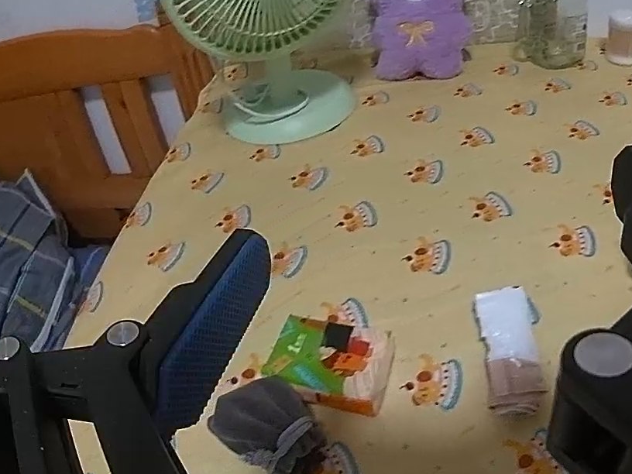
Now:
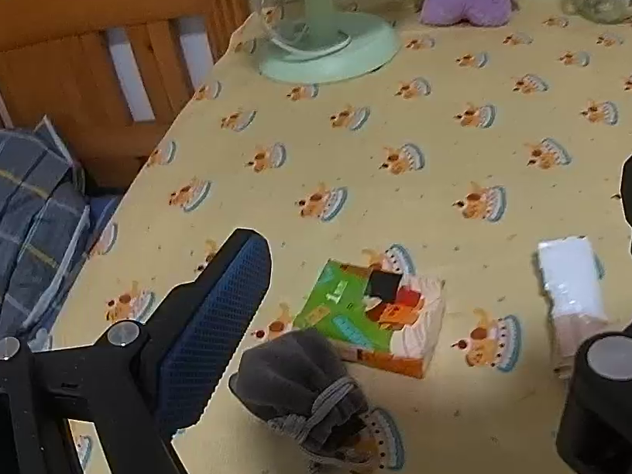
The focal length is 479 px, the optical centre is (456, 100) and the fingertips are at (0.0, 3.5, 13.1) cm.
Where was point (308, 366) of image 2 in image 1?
[273, 408]
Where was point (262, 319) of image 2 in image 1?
[236, 367]
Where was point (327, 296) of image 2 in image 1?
[288, 347]
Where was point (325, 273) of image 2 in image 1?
[287, 326]
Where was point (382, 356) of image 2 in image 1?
[338, 398]
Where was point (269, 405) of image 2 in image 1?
[242, 441]
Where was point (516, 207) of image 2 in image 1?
[459, 260]
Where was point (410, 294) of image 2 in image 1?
[361, 344]
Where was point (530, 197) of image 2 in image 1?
[473, 249]
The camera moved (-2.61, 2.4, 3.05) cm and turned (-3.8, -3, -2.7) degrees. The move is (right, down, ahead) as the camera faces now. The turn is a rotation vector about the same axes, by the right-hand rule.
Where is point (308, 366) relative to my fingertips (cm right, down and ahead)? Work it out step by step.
Same point in image 1: (273, 408)
Lens distortion: too large to triangulate
Depth by eye ≈ 18.5 cm
Right of the camera ≈ -6.7 cm
Down from the camera ≈ 12.0 cm
From the fingertips = (right, down, depth) − fingertips = (-6.7, 12.0, 18.5) − (0.0, 3.5, 13.1) = (-6.7, 8.5, 5.4) cm
If I closed now, would that point be between the fingertips? no
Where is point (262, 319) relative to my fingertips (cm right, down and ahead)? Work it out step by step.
Same point in image 1: (236, 367)
Lens distortion: too large to triangulate
Depth by eye ≈ 24.5 cm
Right of the camera ≈ -11.5 cm
Down from the camera ≈ 13.0 cm
From the fingertips = (right, down, depth) − fingertips = (-11.5, 13.0, 24.5) − (0.0, 3.5, 13.1) = (-11.5, 9.5, 11.4) cm
If I closed now, would that point be between the fingertips? no
